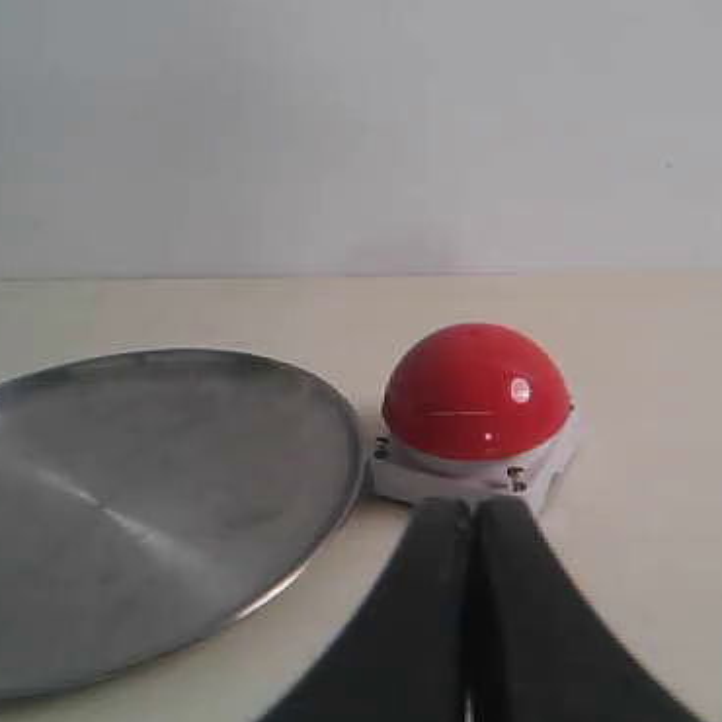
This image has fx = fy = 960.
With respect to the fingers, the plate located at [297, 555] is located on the left.
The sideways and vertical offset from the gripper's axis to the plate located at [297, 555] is 7.3 cm left and 18.6 cm down.
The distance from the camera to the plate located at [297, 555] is 43.4 cm.
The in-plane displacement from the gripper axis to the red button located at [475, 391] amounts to 0.8 cm right and 12.4 cm down.
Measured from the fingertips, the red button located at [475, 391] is 33.1 cm away.
